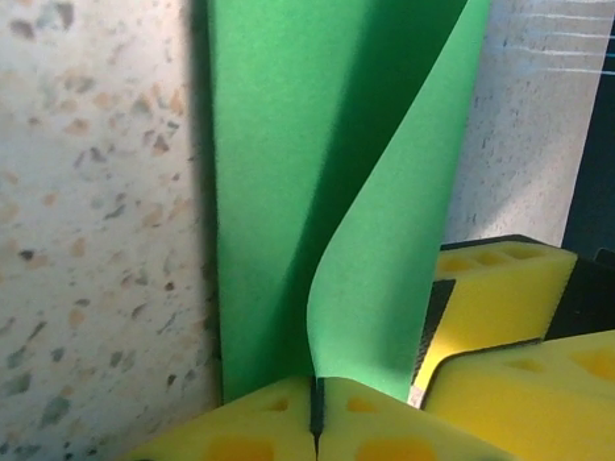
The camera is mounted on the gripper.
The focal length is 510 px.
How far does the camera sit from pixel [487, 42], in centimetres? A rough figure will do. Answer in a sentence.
The estimated depth of pixel [487, 42] from the camera is 17 cm.
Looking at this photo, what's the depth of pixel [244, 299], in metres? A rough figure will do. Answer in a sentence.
Pixel [244, 299] appears at a camera distance of 0.08 m.
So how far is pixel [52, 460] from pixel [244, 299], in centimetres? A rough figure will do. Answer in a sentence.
A straight line from pixel [52, 460] to pixel [244, 299] would be 3 cm long.
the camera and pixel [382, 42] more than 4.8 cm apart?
Yes.
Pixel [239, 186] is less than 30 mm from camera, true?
No.
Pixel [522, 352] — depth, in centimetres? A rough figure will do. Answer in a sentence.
Pixel [522, 352] is at a depth of 9 cm.
